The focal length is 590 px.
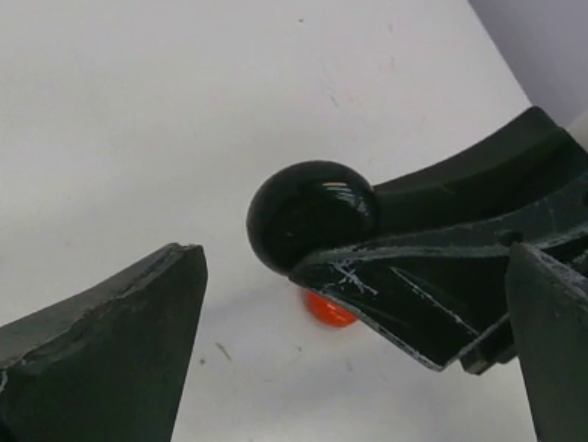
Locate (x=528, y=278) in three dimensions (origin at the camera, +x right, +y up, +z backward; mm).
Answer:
(51, -13, -126)

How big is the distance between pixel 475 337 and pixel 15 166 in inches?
12.81

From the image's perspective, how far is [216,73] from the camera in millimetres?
517

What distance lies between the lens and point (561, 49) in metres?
0.694

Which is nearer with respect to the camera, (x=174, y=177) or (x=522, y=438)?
(x=174, y=177)

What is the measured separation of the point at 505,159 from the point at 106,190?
0.957ft

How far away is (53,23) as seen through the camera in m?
0.471

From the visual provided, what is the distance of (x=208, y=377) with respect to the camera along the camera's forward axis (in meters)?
0.405

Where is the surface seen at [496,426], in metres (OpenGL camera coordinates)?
(0.167, -0.169, -0.481)

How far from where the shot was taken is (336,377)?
0.442 metres

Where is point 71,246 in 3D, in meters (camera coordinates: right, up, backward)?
(-0.145, -0.016, -0.404)

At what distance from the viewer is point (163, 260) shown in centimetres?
13.4

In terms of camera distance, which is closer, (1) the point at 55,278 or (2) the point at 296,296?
(1) the point at 55,278

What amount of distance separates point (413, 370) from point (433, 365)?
0.794 feet

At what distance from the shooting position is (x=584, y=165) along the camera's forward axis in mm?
229

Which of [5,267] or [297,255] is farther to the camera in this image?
[5,267]

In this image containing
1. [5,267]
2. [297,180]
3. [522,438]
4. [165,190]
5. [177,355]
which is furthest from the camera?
[522,438]

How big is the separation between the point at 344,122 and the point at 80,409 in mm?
485

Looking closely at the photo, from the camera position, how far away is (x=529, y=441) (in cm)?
48.7

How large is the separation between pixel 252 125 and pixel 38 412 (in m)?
0.442

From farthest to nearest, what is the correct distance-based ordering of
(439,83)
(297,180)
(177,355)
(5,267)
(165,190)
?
(439,83) → (165,190) → (5,267) → (297,180) → (177,355)

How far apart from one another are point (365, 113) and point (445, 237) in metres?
0.375

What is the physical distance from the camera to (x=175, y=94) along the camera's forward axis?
0.490m
